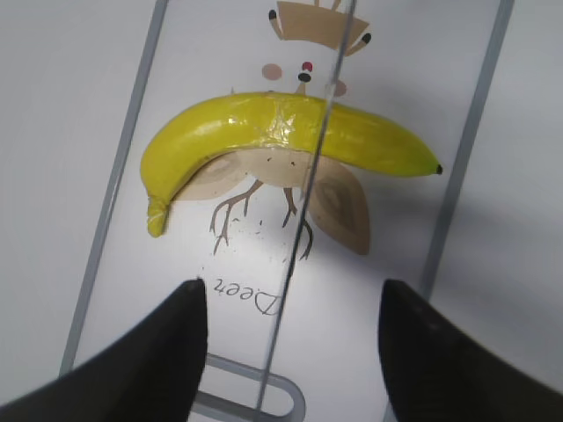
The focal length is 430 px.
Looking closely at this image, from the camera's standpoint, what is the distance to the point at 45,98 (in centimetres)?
31.1

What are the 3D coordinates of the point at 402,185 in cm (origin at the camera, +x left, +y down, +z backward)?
(-7.7, -0.8, -27.8)

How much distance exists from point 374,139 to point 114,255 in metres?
0.196

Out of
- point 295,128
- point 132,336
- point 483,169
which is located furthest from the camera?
point 483,169

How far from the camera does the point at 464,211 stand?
0.918 feet

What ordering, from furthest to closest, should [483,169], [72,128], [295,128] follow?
[72,128]
[483,169]
[295,128]

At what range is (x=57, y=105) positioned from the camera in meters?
0.310

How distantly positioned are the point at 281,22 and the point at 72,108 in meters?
0.159

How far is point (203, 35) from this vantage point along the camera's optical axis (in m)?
0.290

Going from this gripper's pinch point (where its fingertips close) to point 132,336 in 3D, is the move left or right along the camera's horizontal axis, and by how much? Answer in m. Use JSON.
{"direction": "left", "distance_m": 0.032}

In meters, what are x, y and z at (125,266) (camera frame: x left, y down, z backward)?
(0.112, 0.048, -0.306)

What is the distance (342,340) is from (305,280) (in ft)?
0.154

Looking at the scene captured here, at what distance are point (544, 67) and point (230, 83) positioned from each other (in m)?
0.198

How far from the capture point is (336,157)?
0.258 meters

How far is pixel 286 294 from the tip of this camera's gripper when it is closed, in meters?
0.175

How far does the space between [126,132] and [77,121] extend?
0.037m

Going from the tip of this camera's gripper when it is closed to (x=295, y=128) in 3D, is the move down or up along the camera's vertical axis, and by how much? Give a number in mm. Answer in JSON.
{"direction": "up", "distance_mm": 73}

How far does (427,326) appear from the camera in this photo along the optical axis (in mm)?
90

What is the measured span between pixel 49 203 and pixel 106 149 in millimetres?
59

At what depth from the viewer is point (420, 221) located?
279 mm

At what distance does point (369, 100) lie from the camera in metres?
0.279

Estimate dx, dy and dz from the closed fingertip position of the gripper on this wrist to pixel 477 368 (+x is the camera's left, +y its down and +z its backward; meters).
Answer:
(-0.032, -0.002, 0.044)

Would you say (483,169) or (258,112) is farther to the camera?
(483,169)

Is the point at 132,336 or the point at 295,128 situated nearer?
the point at 132,336

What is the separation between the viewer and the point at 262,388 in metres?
0.299

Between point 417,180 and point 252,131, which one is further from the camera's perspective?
point 417,180

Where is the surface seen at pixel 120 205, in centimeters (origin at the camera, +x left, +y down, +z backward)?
(11.4, 0.5, -30.4)
